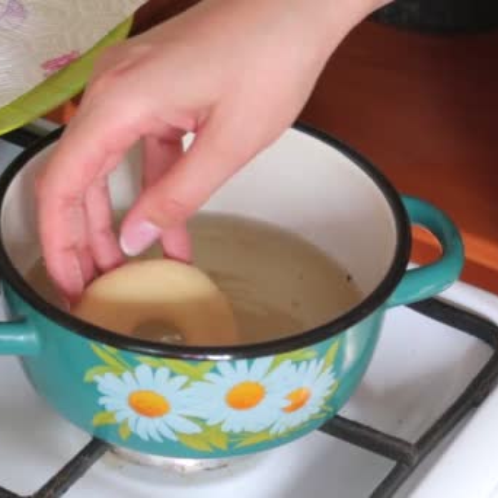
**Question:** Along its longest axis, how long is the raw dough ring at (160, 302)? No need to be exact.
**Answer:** 0.07 metres

